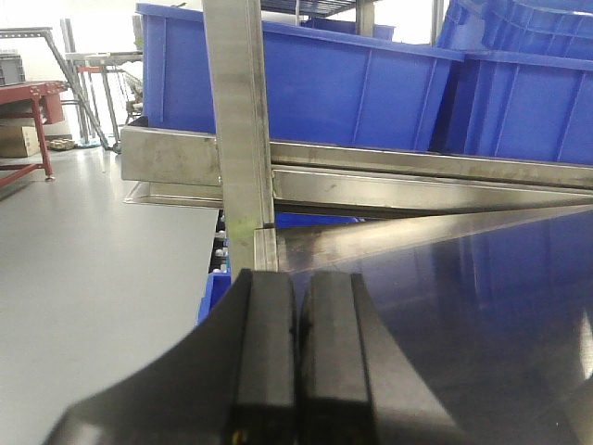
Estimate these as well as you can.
From where the picture was taken, the upright steel post at (238, 112) is about 51 cm away.
The estimated depth of the spot at pixel (83, 237) from the camera is 206 cm.
The distance from the camera to the spot at pixel (460, 108) comes out to 70 cm.
In terms of distance to the camera, between the spot at pixel (219, 97) and the spot at pixel (94, 304) the larger belongs to the spot at pixel (94, 304).
The upright steel post at (238, 112) and the spot at pixel (460, 108) are 37 cm apart.
For the spot at pixel (419, 383) versus the spot at pixel (506, 57), closer to the camera is the spot at pixel (419, 383).
The distance from the camera to the spot at pixel (284, 147) comes out to 59 cm.
